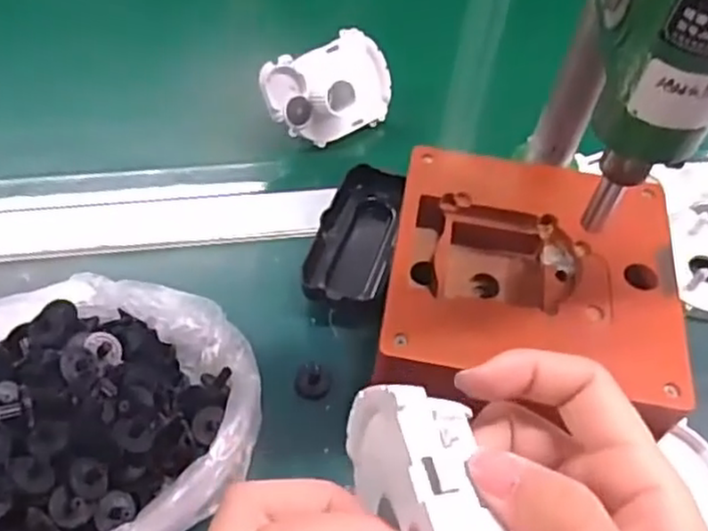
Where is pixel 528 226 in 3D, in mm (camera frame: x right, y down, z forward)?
(100, -22, 410)

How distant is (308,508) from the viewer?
0.199 metres

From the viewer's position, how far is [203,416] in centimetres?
36.3

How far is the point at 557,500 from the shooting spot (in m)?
0.181

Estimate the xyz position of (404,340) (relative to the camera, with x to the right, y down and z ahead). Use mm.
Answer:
(25, 37, 352)

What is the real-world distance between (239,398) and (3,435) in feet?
0.369

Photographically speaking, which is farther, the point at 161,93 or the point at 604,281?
the point at 161,93

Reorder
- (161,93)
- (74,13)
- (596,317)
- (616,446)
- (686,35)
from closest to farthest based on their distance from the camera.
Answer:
(616,446), (686,35), (596,317), (74,13), (161,93)

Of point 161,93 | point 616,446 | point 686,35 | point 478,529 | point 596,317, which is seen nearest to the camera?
point 478,529

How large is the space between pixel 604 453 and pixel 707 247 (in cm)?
32.1

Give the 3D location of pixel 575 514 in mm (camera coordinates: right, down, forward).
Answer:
(55, 62, 179)

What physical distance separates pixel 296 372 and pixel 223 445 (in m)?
0.074

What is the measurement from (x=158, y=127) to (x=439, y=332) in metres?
1.921

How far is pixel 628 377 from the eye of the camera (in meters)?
0.351

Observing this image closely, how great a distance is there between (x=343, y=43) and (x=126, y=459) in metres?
0.329

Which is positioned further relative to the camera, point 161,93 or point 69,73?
point 161,93

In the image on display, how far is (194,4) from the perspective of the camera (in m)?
1.975

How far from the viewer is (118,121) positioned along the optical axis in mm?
2066

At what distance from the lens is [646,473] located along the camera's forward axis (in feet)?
0.652

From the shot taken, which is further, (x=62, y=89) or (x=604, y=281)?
(x=62, y=89)

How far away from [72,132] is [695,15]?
1.962m

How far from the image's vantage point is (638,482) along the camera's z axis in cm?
19.8

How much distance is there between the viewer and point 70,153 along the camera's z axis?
77.41 inches
